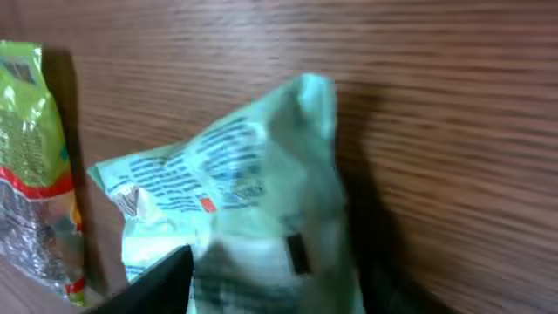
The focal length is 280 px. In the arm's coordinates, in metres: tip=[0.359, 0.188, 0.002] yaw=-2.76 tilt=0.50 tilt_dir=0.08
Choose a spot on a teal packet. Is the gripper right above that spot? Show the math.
Teal packet: at (231, 193)
Where the gripper would land: (275, 260)
Gap right in the image ≈ -0.007 m
Gap up in the image ≈ 0.029 m
Image right, in the arm's axes = (cos(yaw), sin(yaw)) = (cos(-2.76), sin(-2.76)) = (-0.928, -0.372)
Image up, in the arm's axes = (-sin(yaw), cos(yaw)) = (0.372, -0.928)
Move = gap right * image right + gap up * image up = -0.007 * (-0.928, -0.372) + 0.029 * (0.372, -0.928) = (0.017, -0.024) m
Target = tip + move = (0.359, 0.188) + (0.017, -0.024) = (0.376, 0.164) m
Distance to move = sqrt(0.017^2 + (-0.024)^2) = 0.029 m
Lined up (within 0.02 m)? 0.029 >= 0.02, so no
